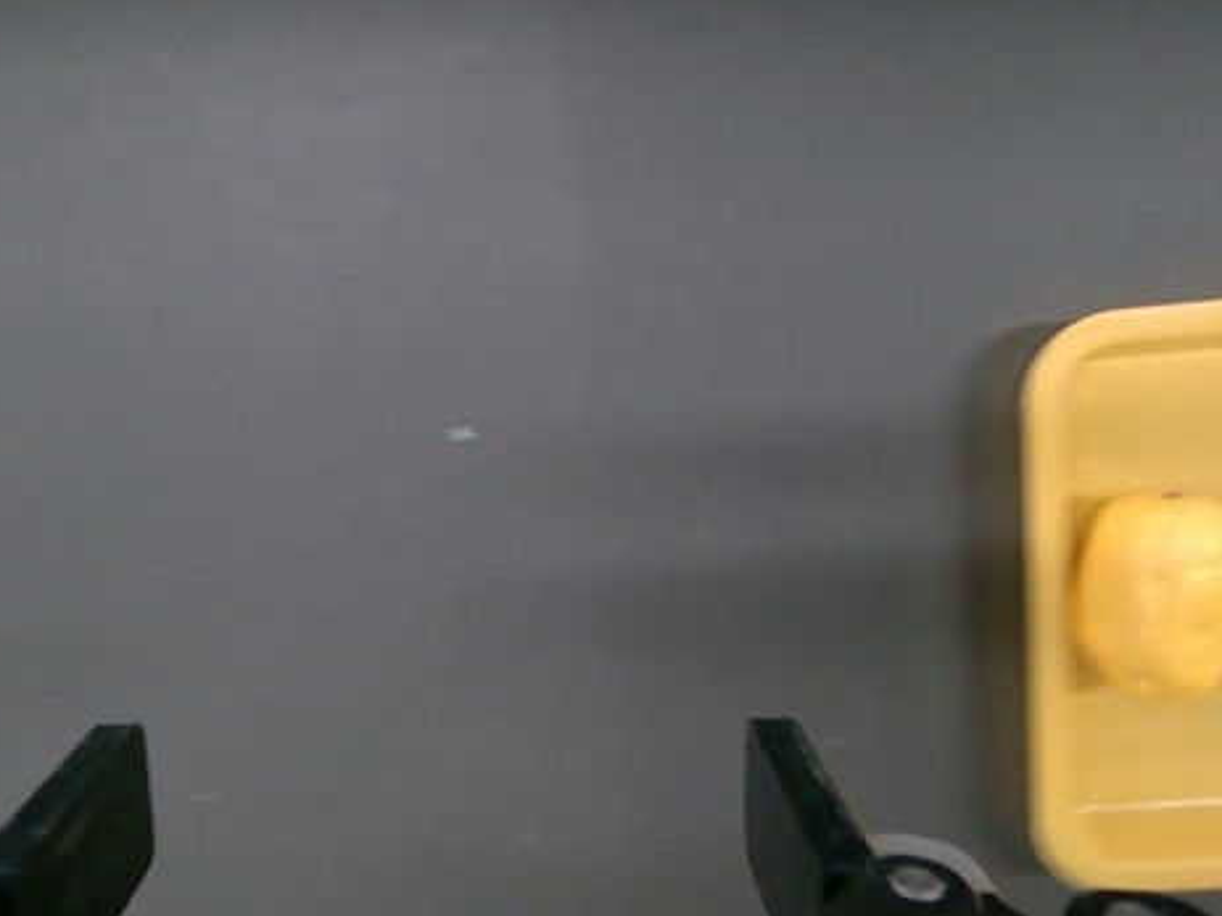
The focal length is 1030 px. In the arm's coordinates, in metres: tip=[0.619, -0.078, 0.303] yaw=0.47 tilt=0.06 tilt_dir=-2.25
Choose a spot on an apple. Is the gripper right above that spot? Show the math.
Apple: at (1167, 574)
Where the gripper would land: (533, 459)
Offset right in the picture ~ 0.258 m
Offset up in the picture ~ -0.040 m
Picture right, in the arm's axes = (cos(yaw), sin(yaw)) = (cos(0.47), sin(0.47)) = (0.892, 0.453)
Picture up, in the arm's axes = (-sin(yaw), cos(yaw)) = (-0.453, 0.892)
Move = offset right * picture right + offset up * picture up = 0.258 * (0.892, 0.453) + (-0.040) * (-0.453, 0.892) = (0.248, 0.081) m
New position = tip + move = (0.619, -0.078) + (0.248, 0.081) = (0.867, 0.003) m
Distance to move = sqrt(0.248**2 + 0.081**2) = 0.261 m
Lined up (within 0.02 m)? 0.261 >= 0.02, so no
